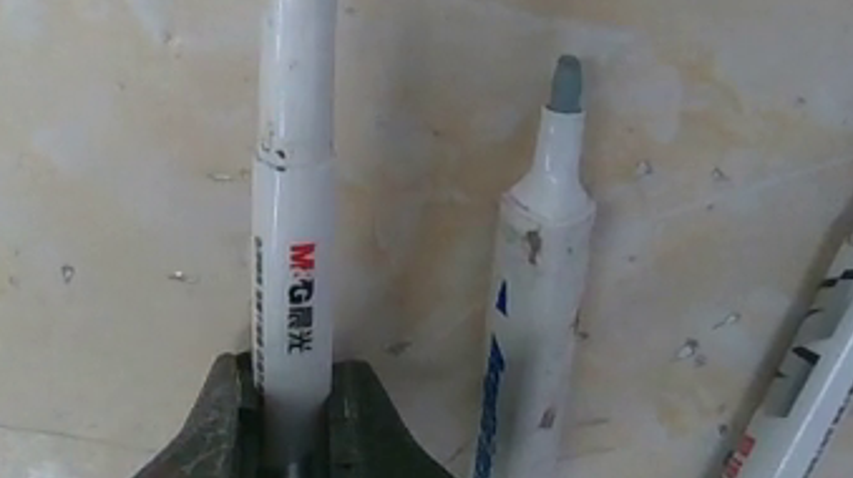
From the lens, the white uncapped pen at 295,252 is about 4.6 inches away.
